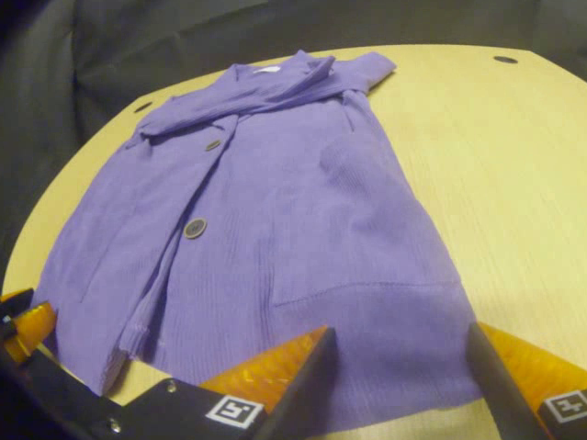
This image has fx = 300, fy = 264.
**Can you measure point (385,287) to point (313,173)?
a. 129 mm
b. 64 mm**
a. 129 mm

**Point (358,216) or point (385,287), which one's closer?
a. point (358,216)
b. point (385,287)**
b. point (385,287)

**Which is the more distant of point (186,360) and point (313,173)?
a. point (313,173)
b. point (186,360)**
a. point (313,173)

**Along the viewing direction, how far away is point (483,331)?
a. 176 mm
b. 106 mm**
b. 106 mm

